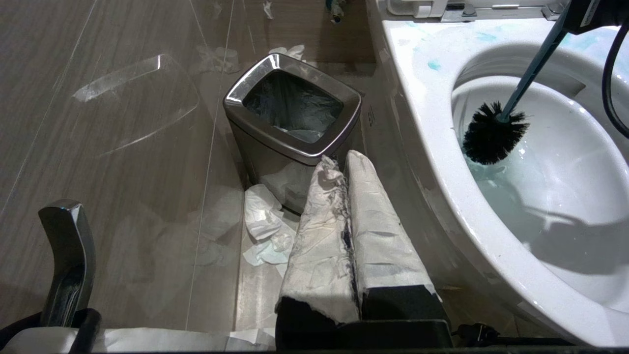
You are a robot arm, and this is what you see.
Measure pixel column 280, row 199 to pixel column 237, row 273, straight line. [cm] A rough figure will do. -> Approx. 21 centimetres.
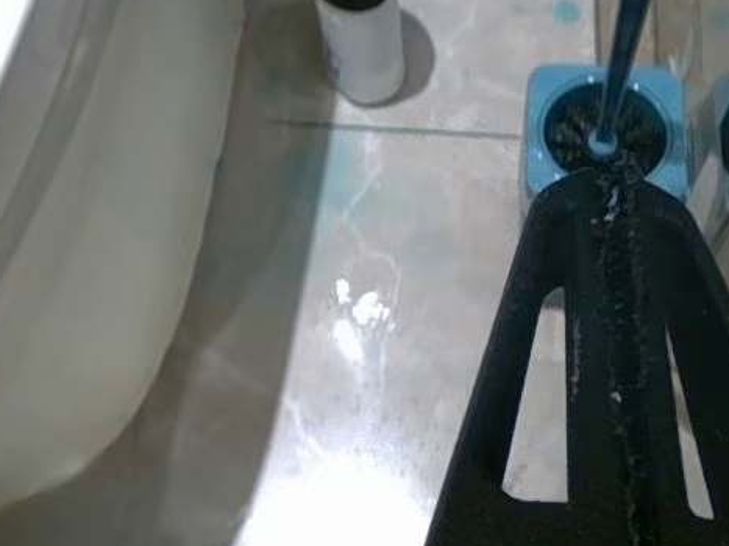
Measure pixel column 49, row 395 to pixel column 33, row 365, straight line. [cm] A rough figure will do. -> Approx. 4 centimetres.
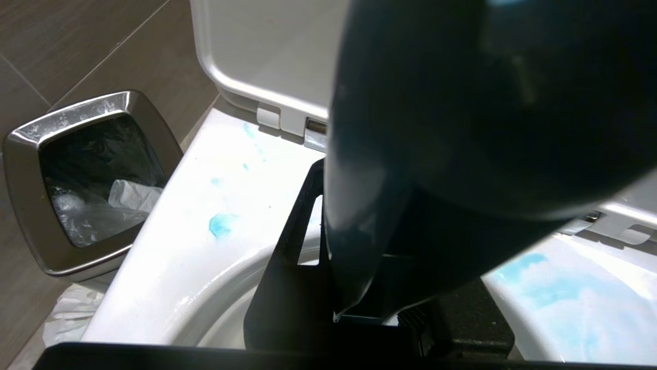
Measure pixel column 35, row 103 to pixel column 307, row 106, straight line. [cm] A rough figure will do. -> Approx. 45 centimetres.
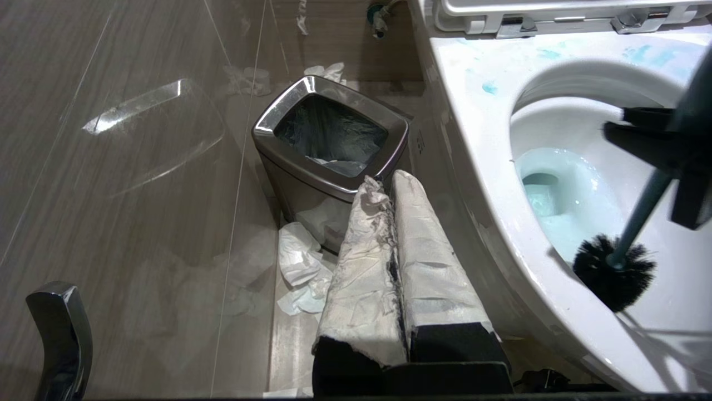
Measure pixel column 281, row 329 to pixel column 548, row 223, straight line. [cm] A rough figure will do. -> Approx. 55 centimetres.
